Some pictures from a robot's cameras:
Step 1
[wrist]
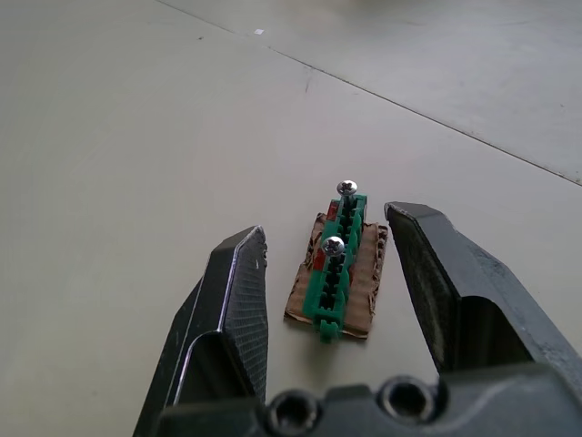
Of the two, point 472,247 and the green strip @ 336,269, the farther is the green strip @ 336,269.
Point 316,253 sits 11.6 cm from the camera.
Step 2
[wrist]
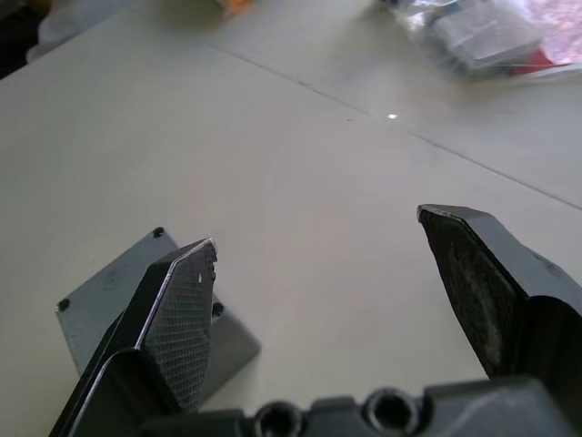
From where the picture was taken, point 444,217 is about 8.7 cm away.
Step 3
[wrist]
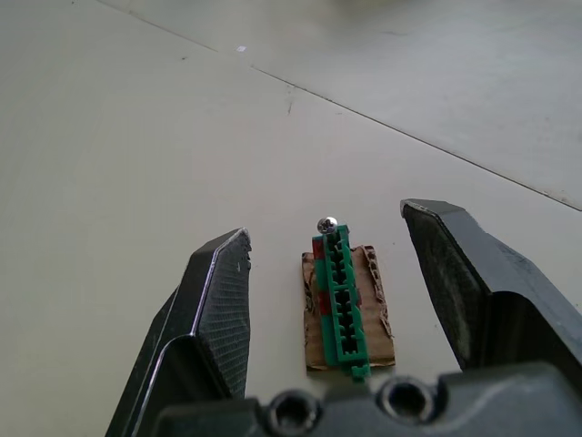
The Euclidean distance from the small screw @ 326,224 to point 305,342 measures 4.5 cm.
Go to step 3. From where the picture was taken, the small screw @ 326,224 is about 13.1 cm away.
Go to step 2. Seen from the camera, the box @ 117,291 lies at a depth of 17.0 cm.
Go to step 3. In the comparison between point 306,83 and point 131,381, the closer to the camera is point 131,381.
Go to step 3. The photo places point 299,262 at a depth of 14.9 cm.
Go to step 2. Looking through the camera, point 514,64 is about 28.8 cm away.
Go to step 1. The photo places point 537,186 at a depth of 12.8 cm.
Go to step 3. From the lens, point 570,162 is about 15.3 cm away.
